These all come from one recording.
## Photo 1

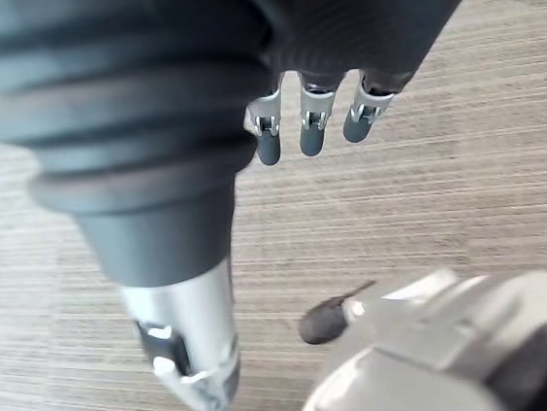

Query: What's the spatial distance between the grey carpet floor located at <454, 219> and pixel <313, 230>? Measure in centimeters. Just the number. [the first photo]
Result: 29.9
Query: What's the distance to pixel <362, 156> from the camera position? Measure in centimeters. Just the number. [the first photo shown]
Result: 69.4
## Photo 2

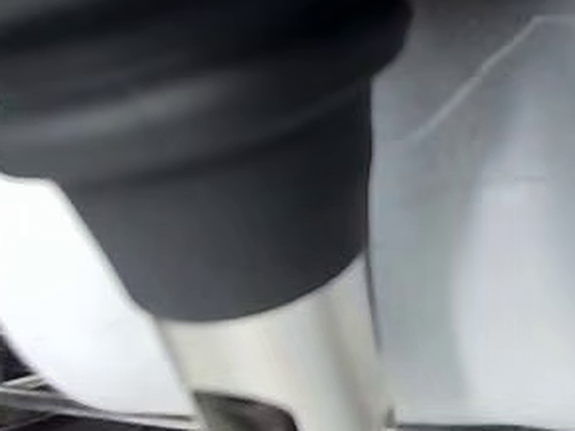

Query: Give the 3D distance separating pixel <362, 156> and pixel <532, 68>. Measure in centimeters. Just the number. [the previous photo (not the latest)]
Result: 40.6
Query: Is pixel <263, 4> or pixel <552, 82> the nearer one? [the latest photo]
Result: pixel <263, 4>
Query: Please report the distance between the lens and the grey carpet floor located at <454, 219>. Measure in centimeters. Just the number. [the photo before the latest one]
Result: 62.7
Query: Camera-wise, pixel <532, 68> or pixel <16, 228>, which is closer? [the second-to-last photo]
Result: pixel <532, 68>
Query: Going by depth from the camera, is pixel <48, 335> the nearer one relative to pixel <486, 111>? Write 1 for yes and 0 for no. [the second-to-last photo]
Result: 0
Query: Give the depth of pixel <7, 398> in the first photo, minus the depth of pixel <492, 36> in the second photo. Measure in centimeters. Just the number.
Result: 71.1
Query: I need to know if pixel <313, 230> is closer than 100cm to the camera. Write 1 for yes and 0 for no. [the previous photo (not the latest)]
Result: 1
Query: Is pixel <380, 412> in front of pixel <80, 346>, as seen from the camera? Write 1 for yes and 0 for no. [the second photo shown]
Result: 1
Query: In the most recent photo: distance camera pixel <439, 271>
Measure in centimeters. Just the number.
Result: 9.7
